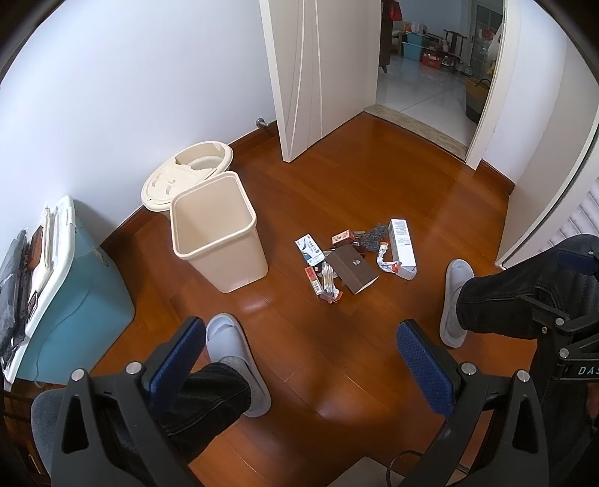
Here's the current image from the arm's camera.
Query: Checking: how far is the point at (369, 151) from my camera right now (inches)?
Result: Around 41.0 inches
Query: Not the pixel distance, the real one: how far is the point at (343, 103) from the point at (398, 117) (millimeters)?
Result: Around 502 millimeters
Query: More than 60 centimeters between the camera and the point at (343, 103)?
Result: Yes
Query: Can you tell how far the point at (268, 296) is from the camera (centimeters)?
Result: Around 66.2 centimeters
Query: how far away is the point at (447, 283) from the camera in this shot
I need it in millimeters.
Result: Around 622 millimeters
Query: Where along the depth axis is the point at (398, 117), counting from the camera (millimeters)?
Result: Around 1273 millimeters
